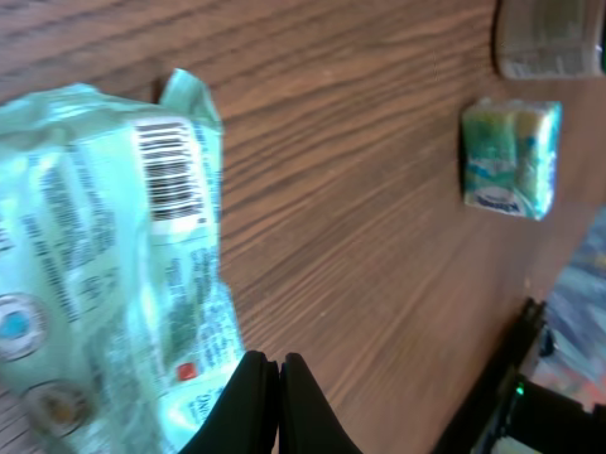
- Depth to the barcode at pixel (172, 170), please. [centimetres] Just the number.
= 10.2
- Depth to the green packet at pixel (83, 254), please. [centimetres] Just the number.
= 8.5
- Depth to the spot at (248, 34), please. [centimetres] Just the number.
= 13.9
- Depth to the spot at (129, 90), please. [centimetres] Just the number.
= 11.3
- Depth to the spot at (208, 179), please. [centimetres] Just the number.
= 11.4
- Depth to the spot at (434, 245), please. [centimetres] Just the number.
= 29.2
